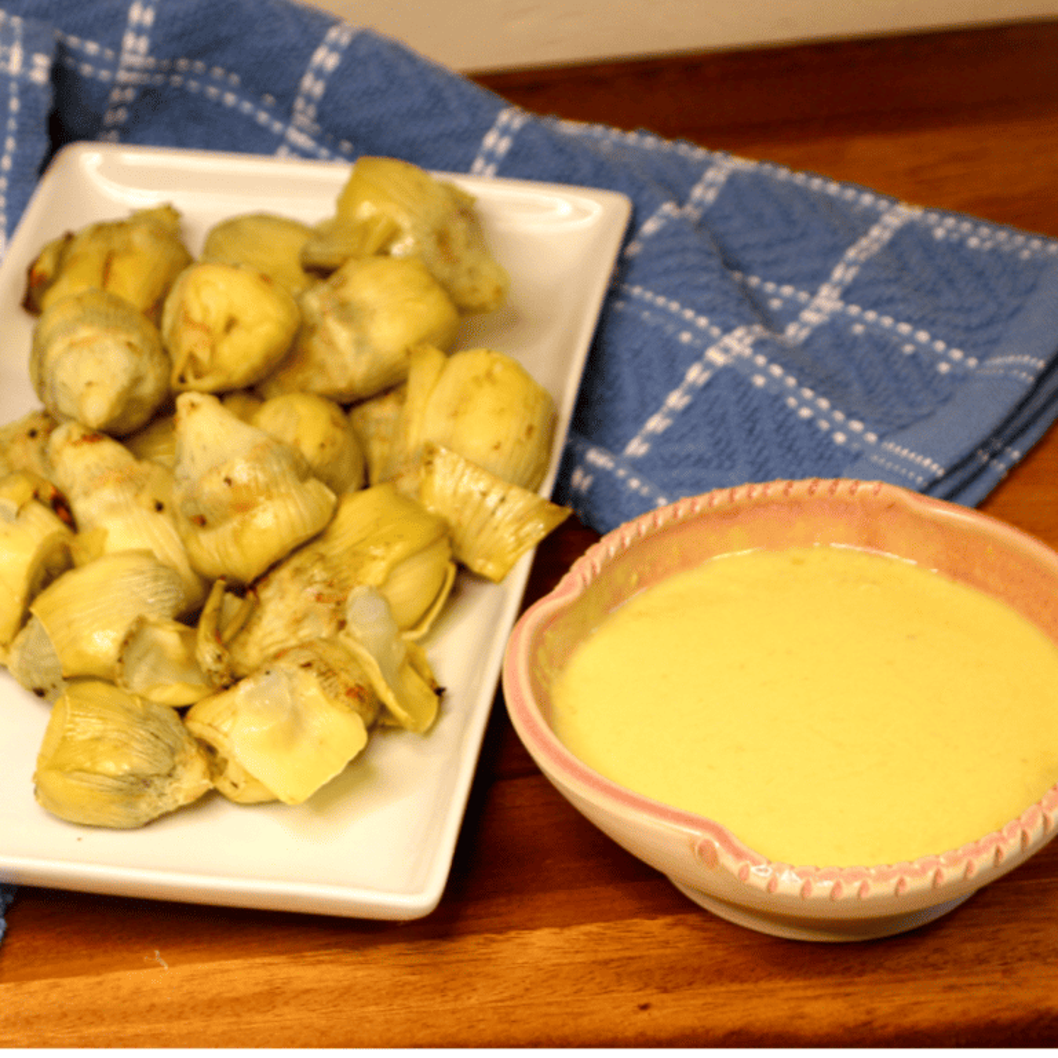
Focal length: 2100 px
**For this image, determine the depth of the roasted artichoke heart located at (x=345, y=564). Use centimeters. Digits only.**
44.1

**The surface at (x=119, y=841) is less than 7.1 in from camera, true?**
No.

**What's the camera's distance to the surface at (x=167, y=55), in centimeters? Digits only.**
58.5

